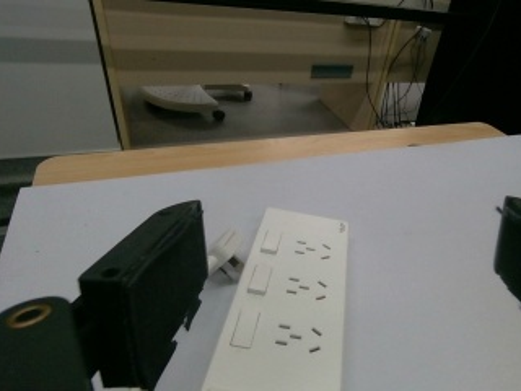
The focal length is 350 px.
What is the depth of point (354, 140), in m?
0.600
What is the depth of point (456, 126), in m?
0.725
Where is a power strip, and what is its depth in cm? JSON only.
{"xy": [279, 347], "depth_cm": 23.9}
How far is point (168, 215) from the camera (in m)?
0.085
